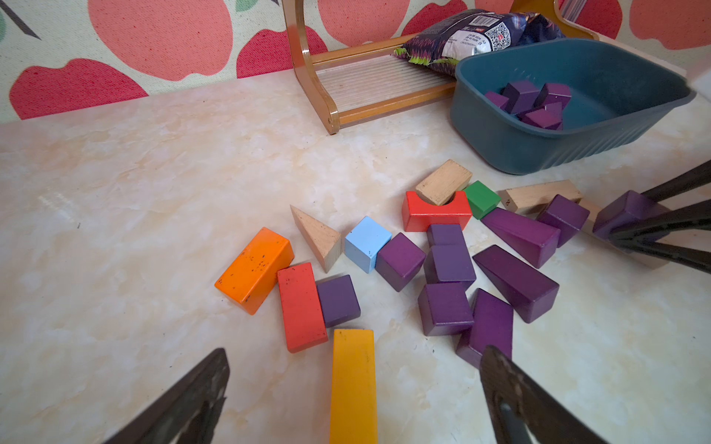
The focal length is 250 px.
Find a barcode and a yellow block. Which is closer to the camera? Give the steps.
Barcode: pixel (482, 20), depth ≈ 36.1 cm
Yellow block: pixel (354, 400), depth ≈ 15.8 cm
Comparison: 15.8 < 36.1
Answer: yellow block
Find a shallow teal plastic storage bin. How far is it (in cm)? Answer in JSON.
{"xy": [626, 91], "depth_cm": 31.4}
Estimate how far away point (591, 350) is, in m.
0.188
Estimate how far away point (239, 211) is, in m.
0.267
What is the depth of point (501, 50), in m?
0.320
